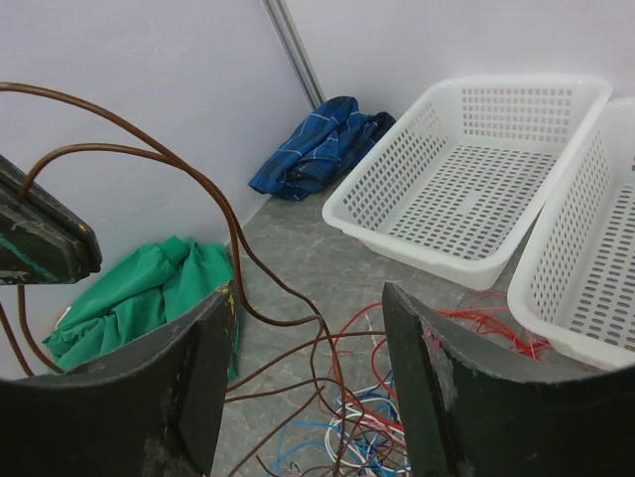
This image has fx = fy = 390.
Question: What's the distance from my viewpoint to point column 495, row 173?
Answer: Maybe 60.0cm.

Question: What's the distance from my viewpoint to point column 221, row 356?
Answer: Maybe 11.5cm.

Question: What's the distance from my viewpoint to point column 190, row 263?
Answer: Maybe 66.9cm.

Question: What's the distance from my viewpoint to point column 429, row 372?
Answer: Maybe 8.7cm.

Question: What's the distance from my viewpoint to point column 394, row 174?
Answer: Maybe 62.4cm.

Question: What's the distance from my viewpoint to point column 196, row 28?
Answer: Maybe 68.5cm.

